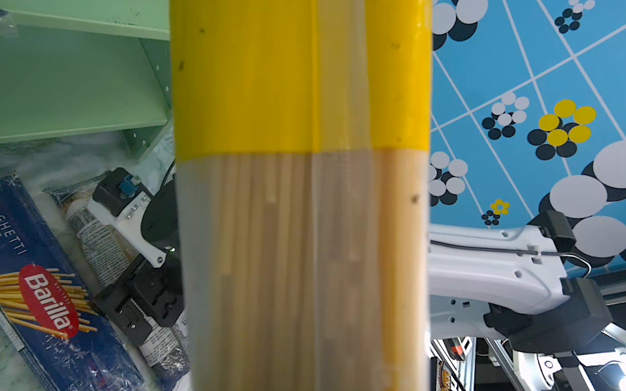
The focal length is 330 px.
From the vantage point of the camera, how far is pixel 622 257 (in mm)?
589

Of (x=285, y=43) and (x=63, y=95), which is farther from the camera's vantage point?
(x=63, y=95)

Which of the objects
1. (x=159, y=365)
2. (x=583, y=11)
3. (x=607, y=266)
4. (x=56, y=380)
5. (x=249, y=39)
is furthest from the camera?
(x=607, y=266)

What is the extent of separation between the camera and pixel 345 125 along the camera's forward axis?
62 mm

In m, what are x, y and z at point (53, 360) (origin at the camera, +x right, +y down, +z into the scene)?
(-0.260, 0.153, 0.323)

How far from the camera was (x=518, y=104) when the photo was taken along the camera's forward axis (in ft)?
1.852

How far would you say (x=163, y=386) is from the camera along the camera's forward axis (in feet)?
1.368

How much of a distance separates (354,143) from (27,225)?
0.429 metres

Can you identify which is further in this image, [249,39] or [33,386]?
[33,386]

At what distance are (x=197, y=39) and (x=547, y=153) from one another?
666mm

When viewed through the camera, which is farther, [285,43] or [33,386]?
[33,386]

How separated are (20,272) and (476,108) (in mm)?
686

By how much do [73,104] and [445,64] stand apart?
57.2 cm

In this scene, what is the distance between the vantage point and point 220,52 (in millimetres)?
60

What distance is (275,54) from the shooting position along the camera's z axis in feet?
0.199

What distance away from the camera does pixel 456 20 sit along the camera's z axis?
556 mm

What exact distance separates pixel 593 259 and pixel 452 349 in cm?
48.6

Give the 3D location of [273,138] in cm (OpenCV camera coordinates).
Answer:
(-0.8, -1.0, 6.2)

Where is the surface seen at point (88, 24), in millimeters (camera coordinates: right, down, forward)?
(-154, -110, 212)

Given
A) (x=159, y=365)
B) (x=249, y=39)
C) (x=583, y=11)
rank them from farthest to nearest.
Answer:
1. (x=583, y=11)
2. (x=159, y=365)
3. (x=249, y=39)

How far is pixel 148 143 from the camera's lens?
45.6cm

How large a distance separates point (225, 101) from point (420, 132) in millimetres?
38

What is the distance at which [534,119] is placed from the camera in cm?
56.3
